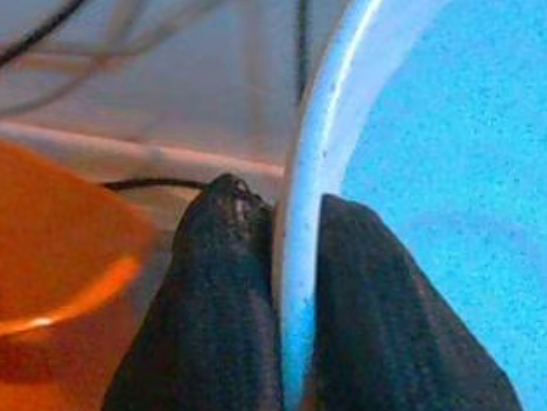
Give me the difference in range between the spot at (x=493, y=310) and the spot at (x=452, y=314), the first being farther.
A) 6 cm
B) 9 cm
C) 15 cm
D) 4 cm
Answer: B)
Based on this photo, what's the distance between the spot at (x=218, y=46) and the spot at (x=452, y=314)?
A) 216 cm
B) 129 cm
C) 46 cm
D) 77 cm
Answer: C)
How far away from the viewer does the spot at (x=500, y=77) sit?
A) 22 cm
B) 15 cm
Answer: B)
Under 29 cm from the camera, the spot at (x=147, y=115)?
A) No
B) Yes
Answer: A)
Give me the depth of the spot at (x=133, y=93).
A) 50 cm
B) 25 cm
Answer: A)
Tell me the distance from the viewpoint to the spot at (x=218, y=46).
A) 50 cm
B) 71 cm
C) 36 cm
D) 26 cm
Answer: A)
